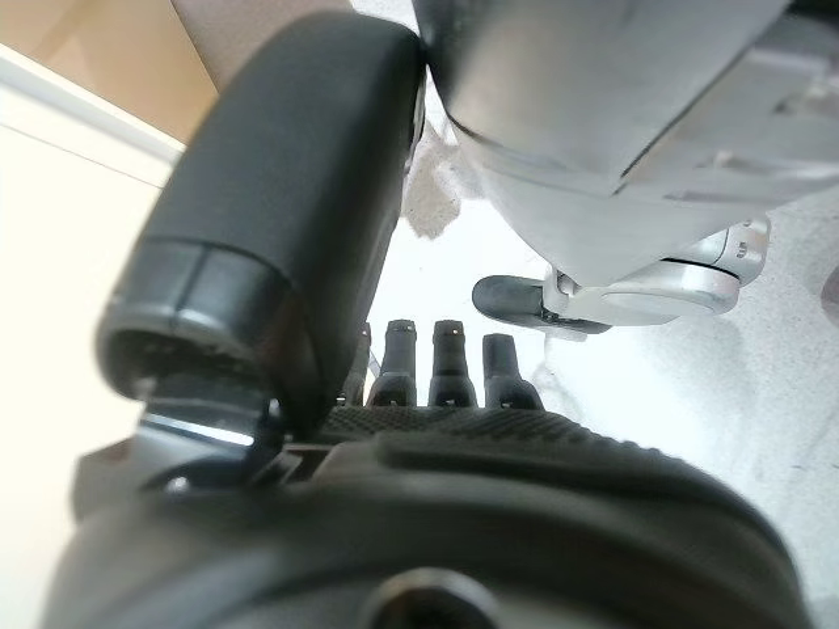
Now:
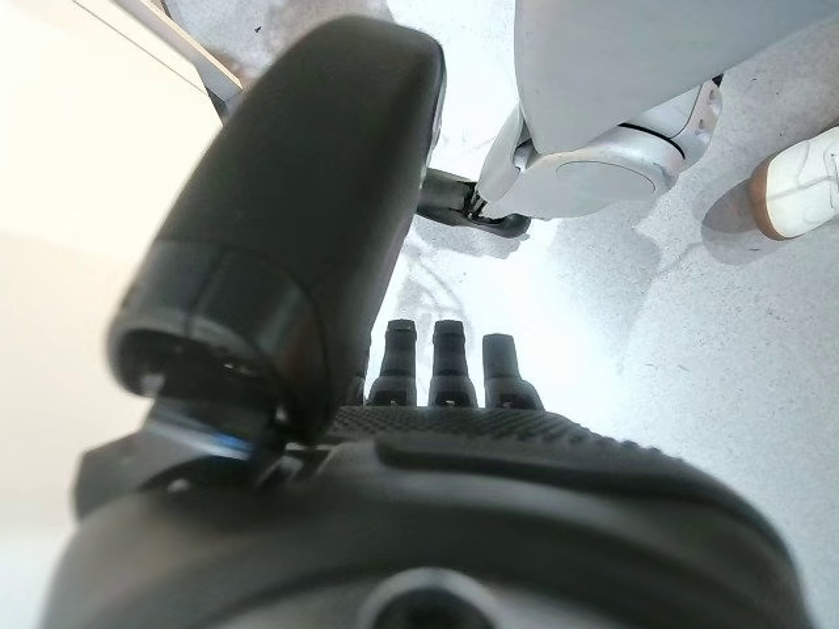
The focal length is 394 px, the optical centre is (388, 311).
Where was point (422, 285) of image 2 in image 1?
hidden
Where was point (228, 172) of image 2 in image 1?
on the gripper
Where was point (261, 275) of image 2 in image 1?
on the gripper
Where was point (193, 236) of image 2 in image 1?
on the gripper
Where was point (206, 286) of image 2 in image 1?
on the gripper
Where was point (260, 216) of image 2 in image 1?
on the gripper
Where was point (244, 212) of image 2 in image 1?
on the gripper
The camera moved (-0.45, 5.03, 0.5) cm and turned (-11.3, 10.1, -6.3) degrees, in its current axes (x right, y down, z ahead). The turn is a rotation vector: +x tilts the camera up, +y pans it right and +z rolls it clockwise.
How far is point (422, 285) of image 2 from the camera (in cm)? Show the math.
Match in image 1: hidden, so can't triangulate
Depth ~ 69.8 cm
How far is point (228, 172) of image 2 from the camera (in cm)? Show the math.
Match in image 1: it moves with the camera, so can't triangulate
Depth ~ 5.4 cm
